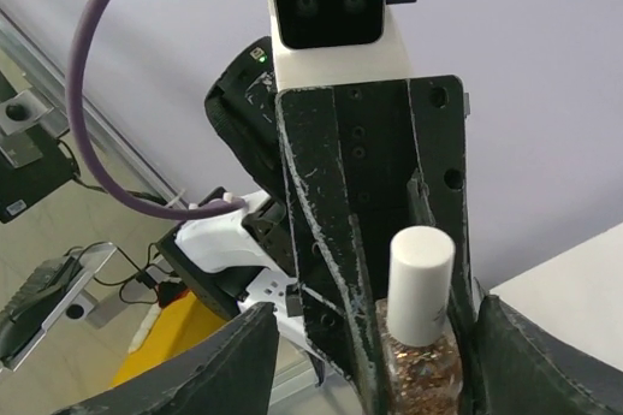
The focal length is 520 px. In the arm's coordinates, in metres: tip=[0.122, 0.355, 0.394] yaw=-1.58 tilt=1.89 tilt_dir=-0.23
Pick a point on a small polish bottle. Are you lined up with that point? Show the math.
Small polish bottle: at (419, 342)
Going straight down, the gripper lands at: (390, 322)
Gap right in the picture: about 0.008 m
Gap up in the picture: about -0.012 m
Picture right, in the arm's axes = (cos(yaw), sin(yaw)) = (cos(-1.58), sin(-1.58)) = (-0.009, -1.000)
Picture up, in the arm's axes = (-sin(yaw), cos(yaw)) = (1.000, -0.009)
Move = gap right * picture right + gap up * picture up = 0.008 * (-0.009, -1.000) + (-0.012) * (1.000, -0.009) = (-0.012, -0.008) m
Target = tip + move = (0.122, 0.355) + (-0.012, -0.008) = (0.110, 0.347) m
Distance to move = sqrt((-0.012)^2 + (-0.008)^2) = 0.014 m
Lined up (within 0.02 m)? 0.014 < 0.02, so yes
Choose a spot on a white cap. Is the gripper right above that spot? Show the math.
White cap: at (422, 249)
Going straight down, the gripper lands at: (390, 322)
Gap right in the picture: about 0.024 m
Gap up in the picture: about -0.012 m (measured parallel to the ground, though from here the point appears above the landing spot)
Picture right, in the arm's axes = (cos(yaw), sin(yaw)) = (cos(-1.58), sin(-1.58)) = (-0.009, -1.000)
Picture up, in the arm's axes = (-sin(yaw), cos(yaw)) = (1.000, -0.009)
Move = gap right * picture right + gap up * picture up = 0.024 * (-0.009, -1.000) + (-0.012) * (1.000, -0.009) = (-0.012, -0.024) m
Target = tip + move = (0.122, 0.355) + (-0.012, -0.024) = (0.110, 0.331) m
Distance to move = sqrt((-0.012)^2 + (-0.024)^2) = 0.027 m
Lined up (within 0.02 m)? 0.027 >= 0.02, so no
